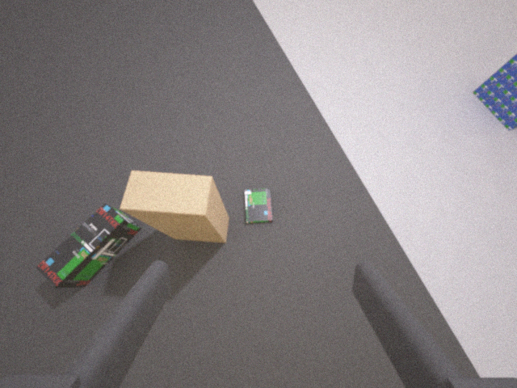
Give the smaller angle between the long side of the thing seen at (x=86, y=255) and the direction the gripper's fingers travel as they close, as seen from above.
53°
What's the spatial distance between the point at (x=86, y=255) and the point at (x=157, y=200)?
0.177 m
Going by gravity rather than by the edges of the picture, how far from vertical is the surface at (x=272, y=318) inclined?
90°
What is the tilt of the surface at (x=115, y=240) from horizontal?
90°
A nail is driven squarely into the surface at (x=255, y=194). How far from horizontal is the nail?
90°
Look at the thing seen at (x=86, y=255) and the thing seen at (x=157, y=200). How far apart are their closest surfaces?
0.059 m
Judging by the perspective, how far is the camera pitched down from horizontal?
69°
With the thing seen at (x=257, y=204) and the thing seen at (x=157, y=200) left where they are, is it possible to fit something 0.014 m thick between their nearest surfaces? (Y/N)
Y
